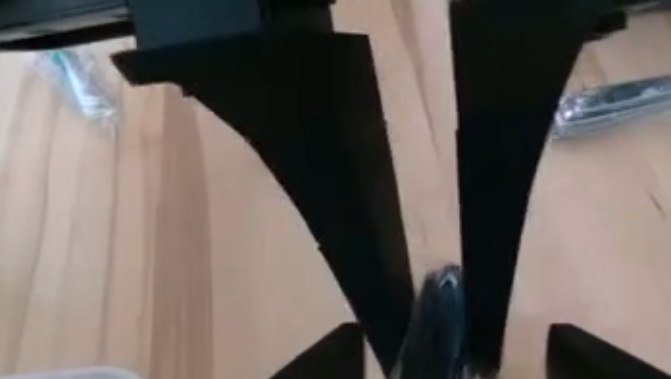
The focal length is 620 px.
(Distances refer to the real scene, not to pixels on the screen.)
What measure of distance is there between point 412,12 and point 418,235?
152 millimetres

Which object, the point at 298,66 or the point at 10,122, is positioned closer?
the point at 298,66

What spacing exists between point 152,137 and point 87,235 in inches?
2.50

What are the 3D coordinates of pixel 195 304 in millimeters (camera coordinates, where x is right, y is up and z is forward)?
(-60, -50, 274)

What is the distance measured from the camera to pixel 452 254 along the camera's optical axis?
260 millimetres

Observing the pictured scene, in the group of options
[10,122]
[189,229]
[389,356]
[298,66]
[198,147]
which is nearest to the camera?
[298,66]

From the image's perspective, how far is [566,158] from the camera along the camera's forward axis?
277mm

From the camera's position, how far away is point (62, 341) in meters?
0.278

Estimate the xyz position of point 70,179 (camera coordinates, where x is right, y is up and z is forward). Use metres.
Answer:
(-0.136, 0.004, 0.339)

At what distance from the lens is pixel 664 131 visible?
0.899 feet

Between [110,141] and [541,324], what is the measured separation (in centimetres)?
24.4

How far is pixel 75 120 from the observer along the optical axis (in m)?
0.367

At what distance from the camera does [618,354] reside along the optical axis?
0.275 ft

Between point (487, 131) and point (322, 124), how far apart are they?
27mm

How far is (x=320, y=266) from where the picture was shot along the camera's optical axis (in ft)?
0.894

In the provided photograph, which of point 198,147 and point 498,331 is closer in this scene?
point 498,331

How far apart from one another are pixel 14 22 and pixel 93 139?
255 mm

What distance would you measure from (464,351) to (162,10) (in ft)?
0.255

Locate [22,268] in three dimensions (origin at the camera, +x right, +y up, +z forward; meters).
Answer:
(-0.148, -0.038, 0.310)

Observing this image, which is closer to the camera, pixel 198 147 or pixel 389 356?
pixel 389 356

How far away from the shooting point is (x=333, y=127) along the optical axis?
106mm

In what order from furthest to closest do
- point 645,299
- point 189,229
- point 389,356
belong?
point 189,229 > point 645,299 > point 389,356

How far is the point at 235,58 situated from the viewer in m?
0.097
